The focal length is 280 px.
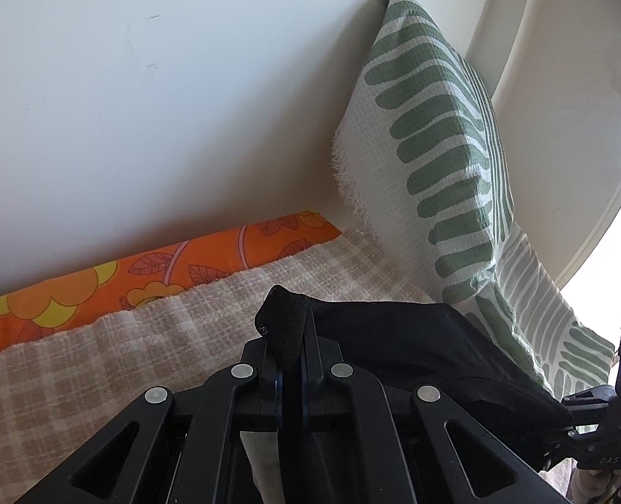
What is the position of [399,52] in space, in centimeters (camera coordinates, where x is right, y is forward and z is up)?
(14.2, 32.5, 29.9)

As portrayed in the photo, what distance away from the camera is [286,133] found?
38.9cm

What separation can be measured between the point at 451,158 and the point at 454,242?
0.120m

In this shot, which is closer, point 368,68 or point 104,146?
point 104,146

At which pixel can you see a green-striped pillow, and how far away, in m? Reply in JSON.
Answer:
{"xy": [437, 143], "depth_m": 0.346}

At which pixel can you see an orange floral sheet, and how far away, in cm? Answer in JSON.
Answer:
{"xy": [161, 270], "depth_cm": 25.6}

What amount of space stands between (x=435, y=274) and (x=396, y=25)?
1.284 feet

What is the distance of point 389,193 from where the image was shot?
401mm

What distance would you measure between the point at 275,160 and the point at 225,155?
0.092 metres

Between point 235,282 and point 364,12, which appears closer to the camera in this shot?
point 235,282

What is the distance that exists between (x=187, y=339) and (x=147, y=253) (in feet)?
0.399

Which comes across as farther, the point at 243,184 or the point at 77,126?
the point at 243,184

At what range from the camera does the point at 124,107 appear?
20.8 centimetres

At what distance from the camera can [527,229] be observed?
34.64 inches

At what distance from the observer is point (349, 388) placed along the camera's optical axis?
0.237 feet

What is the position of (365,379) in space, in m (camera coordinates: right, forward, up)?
(0.017, 0.076, -0.038)

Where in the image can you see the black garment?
(424,351)

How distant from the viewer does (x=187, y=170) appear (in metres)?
0.316

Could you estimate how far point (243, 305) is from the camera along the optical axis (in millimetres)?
251

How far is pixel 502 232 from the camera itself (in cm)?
61.9
